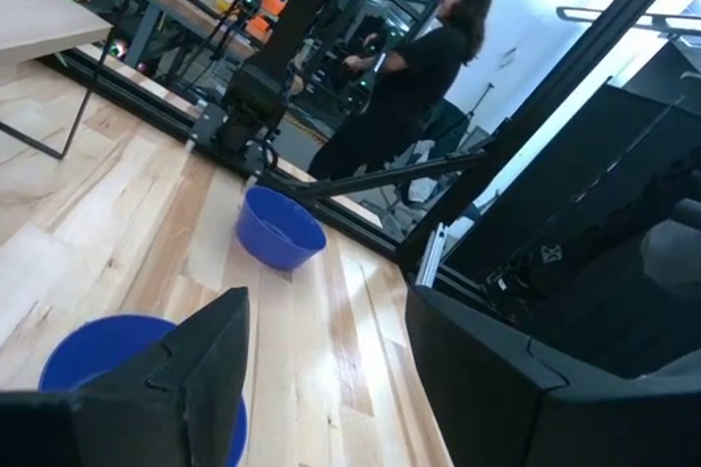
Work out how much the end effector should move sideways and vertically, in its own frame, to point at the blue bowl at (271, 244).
Shift 38 mm to the left and 131 mm down.
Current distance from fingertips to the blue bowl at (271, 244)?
I'd put it at 405 mm.
